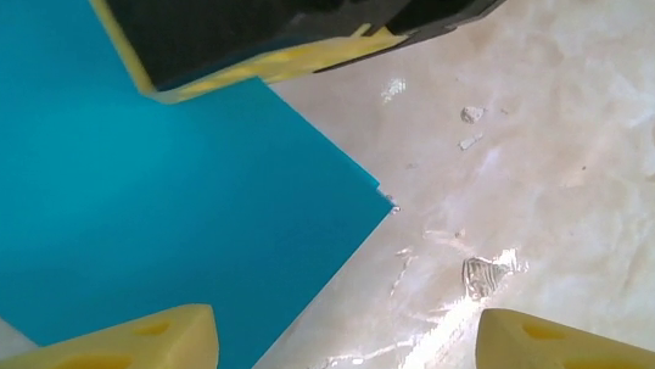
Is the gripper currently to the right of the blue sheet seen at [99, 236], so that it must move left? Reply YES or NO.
YES

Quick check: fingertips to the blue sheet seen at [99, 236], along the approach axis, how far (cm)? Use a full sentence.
In the pointing direction, the distance still to close between the jaws and the blue sheet seen at [99, 236] is 3.3 cm.

